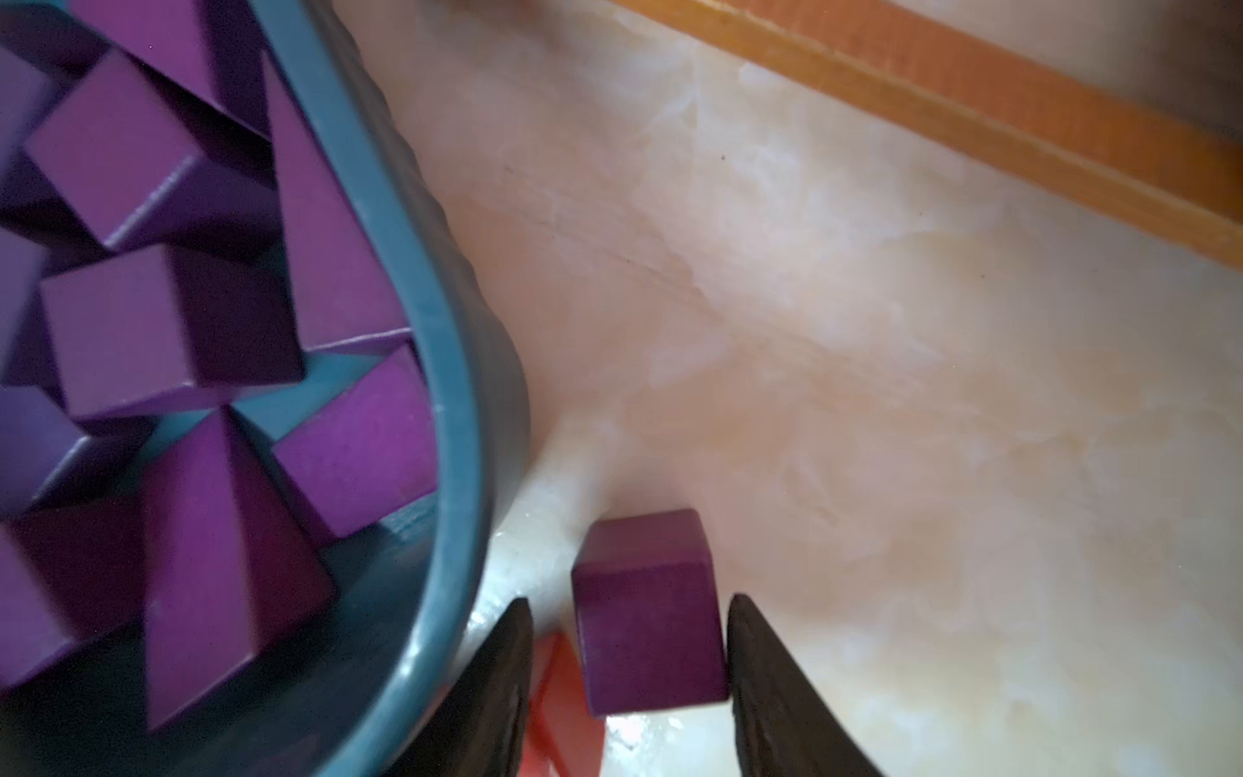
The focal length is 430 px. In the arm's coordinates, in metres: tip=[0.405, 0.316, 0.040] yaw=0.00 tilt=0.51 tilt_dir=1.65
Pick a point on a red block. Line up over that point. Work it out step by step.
Red block: pixel (558, 713)
Where the gripper would land: (626, 623)
Offset right in the image ≈ -0.015 m
Offset up in the image ≈ -0.020 m
Image right, in the arm's axes = (cos(yaw), sin(yaw)) = (cos(0.00), sin(0.00)) = (1.000, 0.000)
Image up, in the arm's axes = (-sin(yaw), cos(yaw)) = (0.000, 1.000)
Move = offset right · image right + offset up · image up = -0.015 · (1.000, 0.000) + (-0.020) · (0.000, 1.000) = (-0.015, -0.020) m
New position = tip + move = (0.405, 0.316) + (-0.015, -0.020) = (0.390, 0.296) m
Length of the move = √((-0.015)² + (-0.020)²) = 0.025 m
Already lined up (within 0.02 m)? 0.025 ≥ 0.02, so no
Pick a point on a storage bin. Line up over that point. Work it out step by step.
Storage bin: pixel (441, 322)
Where the gripper would land: (626, 623)
Offset right in the image ≈ -0.021 m
Offset up in the image ≈ 0.054 m
Image right, in the arm's axes = (cos(yaw), sin(yaw)) = (cos(0.00), sin(0.00)) = (1.000, 0.000)
Image up, in the arm's axes = (-sin(yaw), cos(yaw)) = (0.000, 1.000)
Move = offset right · image right + offset up · image up = -0.021 · (1.000, 0.000) + 0.054 · (0.000, 1.000) = (-0.021, 0.054) m
New position = tip + move = (0.405, 0.316) + (-0.021, 0.054) = (0.384, 0.370) m
Length of the move = √((-0.021)² + 0.054²) = 0.058 m
Already lined up (within 0.02 m)? 0.058 ≥ 0.02, so no
